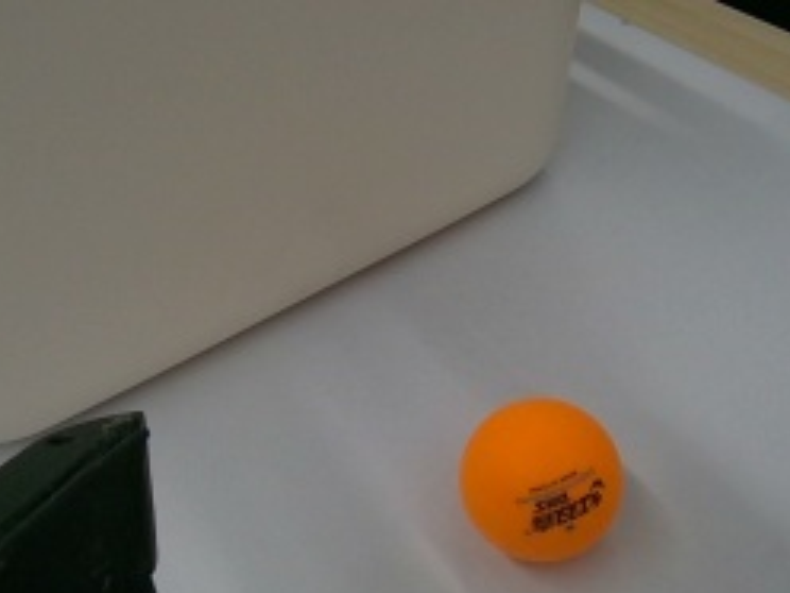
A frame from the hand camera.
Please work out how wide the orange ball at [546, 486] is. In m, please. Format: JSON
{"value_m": 0.037}
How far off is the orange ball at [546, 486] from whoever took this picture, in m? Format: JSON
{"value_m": 0.155}
